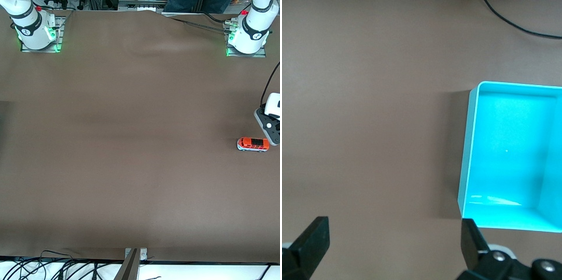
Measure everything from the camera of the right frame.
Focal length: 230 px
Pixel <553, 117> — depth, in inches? 22.9 in
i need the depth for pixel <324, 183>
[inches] 22.7 in
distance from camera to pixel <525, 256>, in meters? 0.642 m
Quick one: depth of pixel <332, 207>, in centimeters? 58.9 cm
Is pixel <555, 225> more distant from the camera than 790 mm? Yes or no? no
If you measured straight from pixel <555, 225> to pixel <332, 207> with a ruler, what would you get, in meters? 0.557 m
